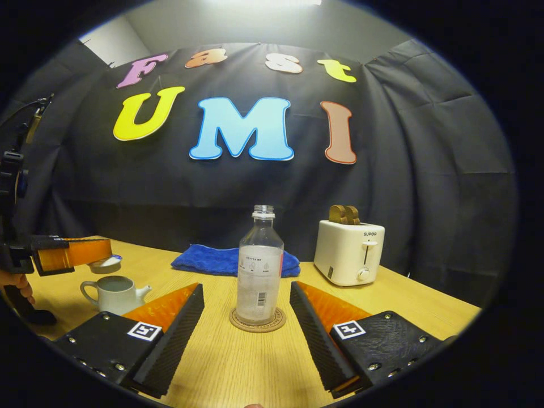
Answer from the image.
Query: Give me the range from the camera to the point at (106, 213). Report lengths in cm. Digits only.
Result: 48.0
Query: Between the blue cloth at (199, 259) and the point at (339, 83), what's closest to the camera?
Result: blue cloth at (199, 259)
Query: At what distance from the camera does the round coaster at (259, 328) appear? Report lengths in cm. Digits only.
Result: 19.1
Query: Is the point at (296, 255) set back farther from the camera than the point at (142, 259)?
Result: Yep
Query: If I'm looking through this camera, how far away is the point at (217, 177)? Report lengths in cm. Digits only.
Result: 55.3
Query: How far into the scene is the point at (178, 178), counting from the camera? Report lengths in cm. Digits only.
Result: 54.6
